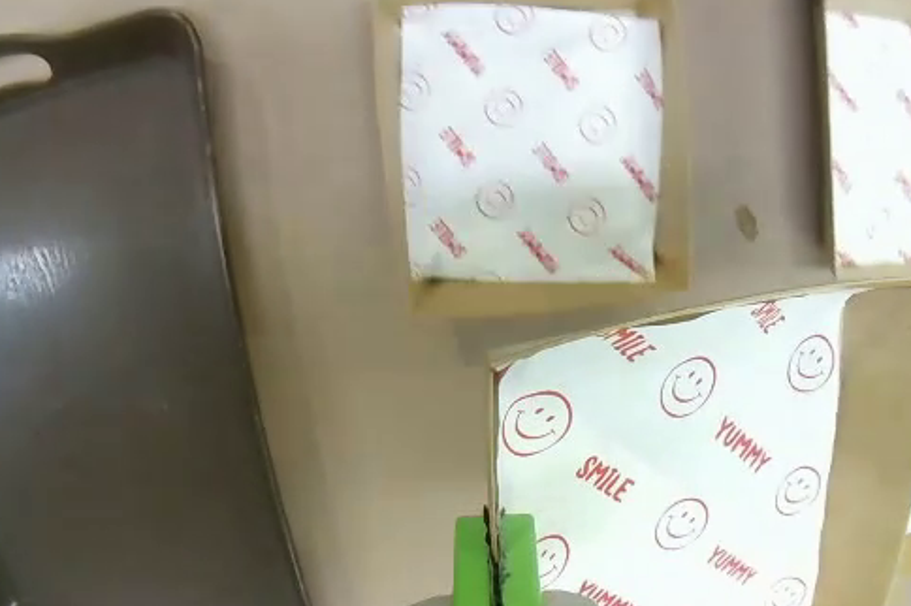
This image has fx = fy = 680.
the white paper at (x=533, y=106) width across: 12.3cm
